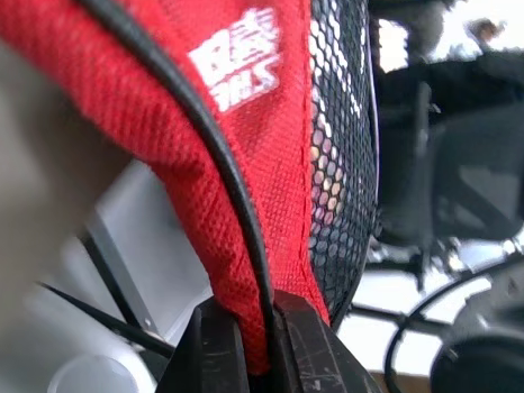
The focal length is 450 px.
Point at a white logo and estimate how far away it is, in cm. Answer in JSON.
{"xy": [233, 61], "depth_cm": 9.7}
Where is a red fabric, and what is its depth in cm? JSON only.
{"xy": [43, 24], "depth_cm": 5.9}
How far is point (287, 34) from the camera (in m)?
0.110
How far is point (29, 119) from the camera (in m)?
0.082
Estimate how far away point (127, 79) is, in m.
0.059
